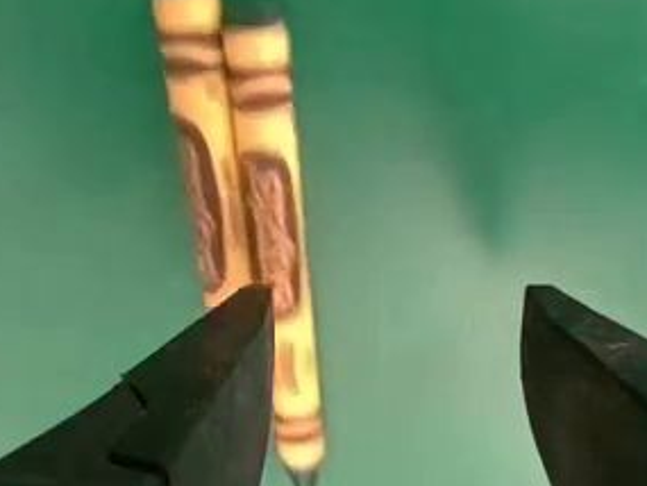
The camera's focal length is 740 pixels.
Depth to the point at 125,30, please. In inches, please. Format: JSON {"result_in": 4.1}
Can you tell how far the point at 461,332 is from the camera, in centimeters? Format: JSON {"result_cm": 12.8}
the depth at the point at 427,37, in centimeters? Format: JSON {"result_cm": 10.4}
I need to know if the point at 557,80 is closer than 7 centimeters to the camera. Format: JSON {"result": false}
